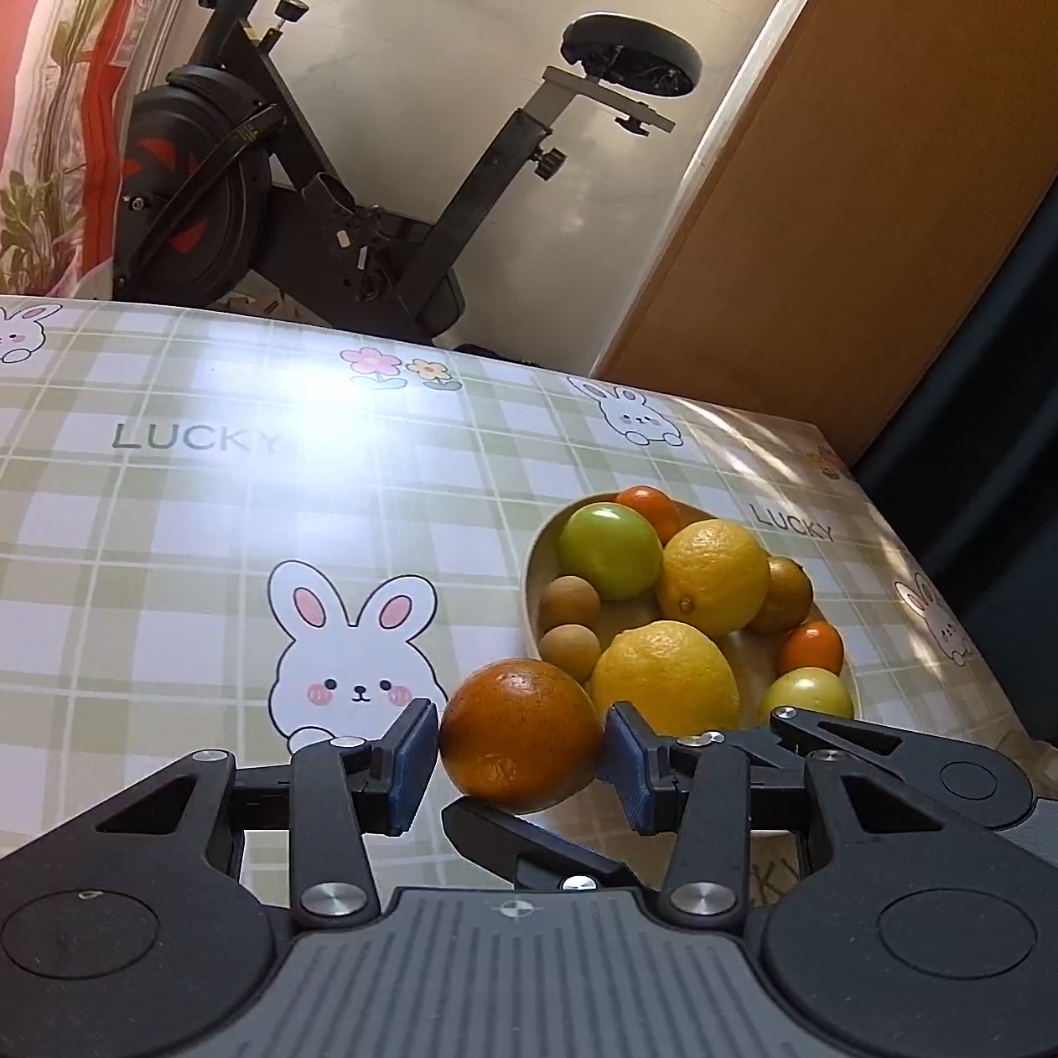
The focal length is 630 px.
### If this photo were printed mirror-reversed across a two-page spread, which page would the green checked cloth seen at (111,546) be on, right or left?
Right

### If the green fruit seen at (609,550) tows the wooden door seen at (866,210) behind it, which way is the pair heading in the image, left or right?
Left

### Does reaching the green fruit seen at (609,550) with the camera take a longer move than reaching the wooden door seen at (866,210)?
No

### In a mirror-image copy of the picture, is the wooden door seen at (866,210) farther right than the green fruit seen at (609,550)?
No

